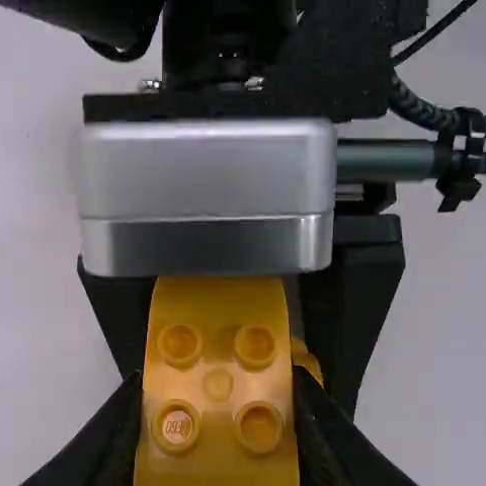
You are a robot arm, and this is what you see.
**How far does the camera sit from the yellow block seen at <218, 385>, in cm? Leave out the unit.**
8.6

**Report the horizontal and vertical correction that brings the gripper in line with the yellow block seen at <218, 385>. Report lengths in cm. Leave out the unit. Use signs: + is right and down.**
[+0.0, -0.8]

